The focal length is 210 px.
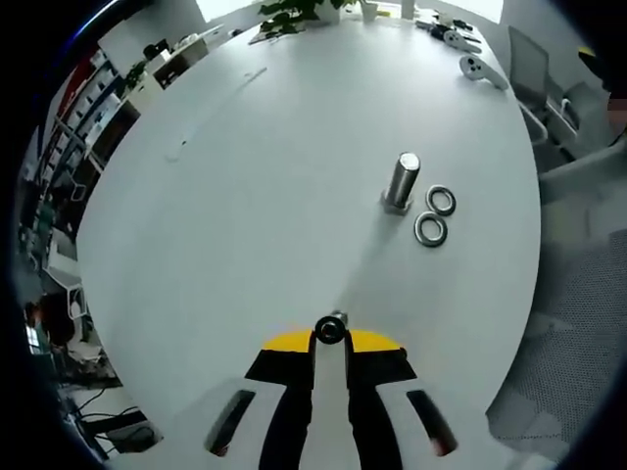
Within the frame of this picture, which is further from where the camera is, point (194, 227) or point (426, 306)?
point (194, 227)

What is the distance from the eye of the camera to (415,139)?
0.723 ft

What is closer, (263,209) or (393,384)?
(393,384)

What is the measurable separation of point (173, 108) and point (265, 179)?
48.9cm

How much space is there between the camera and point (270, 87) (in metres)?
0.301

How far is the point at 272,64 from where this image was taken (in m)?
0.345

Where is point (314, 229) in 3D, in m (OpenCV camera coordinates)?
(-0.011, -0.009, 0.202)

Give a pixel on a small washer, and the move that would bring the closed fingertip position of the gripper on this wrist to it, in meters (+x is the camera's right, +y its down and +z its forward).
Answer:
[331, 330], offset (0.005, 0.000, -0.017)

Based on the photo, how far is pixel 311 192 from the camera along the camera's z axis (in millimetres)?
215

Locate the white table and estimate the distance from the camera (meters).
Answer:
(245, 196), 0.227 meters

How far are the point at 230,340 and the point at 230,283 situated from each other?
0.061 m

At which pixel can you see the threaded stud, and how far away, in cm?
[400,183], 15.4 cm

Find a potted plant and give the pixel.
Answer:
[300, 16]

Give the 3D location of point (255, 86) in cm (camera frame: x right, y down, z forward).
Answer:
(-14.3, -30.4, 31.3)

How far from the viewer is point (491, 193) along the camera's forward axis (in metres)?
0.187

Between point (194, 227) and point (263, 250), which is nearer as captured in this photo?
point (263, 250)

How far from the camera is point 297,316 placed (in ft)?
0.588

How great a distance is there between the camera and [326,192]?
0.696 feet

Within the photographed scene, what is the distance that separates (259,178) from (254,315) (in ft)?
0.507

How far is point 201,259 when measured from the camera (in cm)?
21.0
